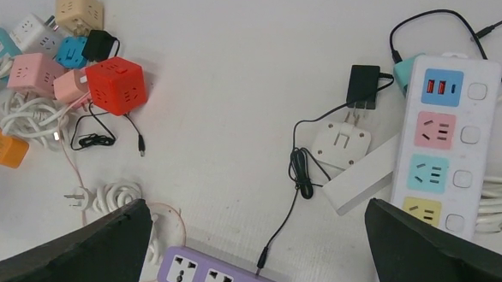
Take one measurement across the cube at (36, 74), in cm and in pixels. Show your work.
True size ≈ 6.5 cm
Opposite edges: (32, 91), (42, 53)
Apparent size = √((42 − 32)² + (91 − 53)²) = 39 px
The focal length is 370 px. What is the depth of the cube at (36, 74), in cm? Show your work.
Distance from the camera = focal length × true size ÷ apparent size = 370 × 6.5 ÷ 39 = 61.7 cm
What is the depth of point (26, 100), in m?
0.600
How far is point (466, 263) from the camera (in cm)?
8.1
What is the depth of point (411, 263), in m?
0.105
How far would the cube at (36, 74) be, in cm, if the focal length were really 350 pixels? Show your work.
Distance from the camera = focal length × true size ÷ apparent size = 350 × 6.5 ÷ 39 = 58.3 cm
